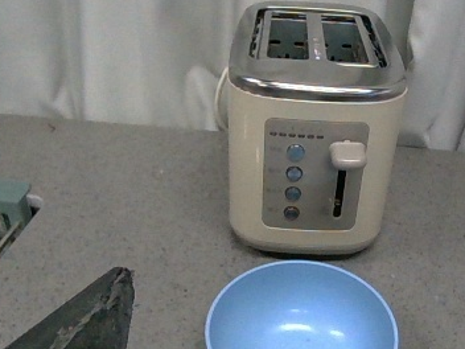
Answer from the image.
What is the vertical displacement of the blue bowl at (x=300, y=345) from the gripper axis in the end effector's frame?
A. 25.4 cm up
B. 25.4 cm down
B.
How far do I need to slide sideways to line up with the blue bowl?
0.7 cm left
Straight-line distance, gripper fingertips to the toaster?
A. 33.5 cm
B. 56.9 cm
A.
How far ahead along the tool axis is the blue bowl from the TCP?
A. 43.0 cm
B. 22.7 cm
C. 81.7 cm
B.
